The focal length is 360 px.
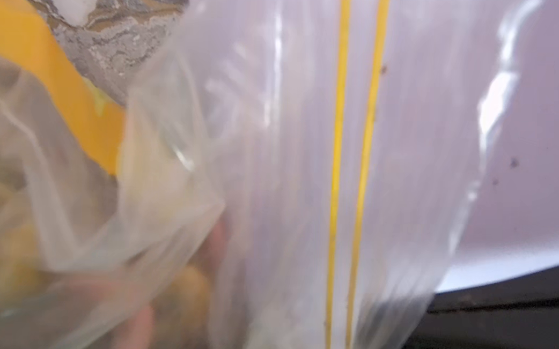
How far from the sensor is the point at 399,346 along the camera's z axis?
0.283 feet

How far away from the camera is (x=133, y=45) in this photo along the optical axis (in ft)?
0.516

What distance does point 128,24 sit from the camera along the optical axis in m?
0.157

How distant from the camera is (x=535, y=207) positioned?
14.1 cm

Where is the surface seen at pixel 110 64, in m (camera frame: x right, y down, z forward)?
(-0.069, -0.043, 0.158)

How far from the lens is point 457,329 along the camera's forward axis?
0.075m

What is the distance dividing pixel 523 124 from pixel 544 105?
0.011 metres

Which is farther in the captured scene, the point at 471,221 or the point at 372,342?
the point at 471,221

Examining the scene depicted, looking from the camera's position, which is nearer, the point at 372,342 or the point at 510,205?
the point at 372,342

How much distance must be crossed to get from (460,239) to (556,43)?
8.6 cm

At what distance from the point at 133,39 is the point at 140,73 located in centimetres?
1.4

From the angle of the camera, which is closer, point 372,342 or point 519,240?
point 372,342

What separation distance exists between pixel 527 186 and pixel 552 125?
2.6 cm

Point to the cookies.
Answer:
[134, 342]

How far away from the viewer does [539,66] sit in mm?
141

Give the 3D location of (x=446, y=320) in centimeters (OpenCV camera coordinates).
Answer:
(3.8, 3.1, 7.9)

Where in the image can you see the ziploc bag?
[300, 142]

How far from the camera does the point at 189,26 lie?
0.493 ft

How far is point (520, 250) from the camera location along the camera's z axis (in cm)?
14.2
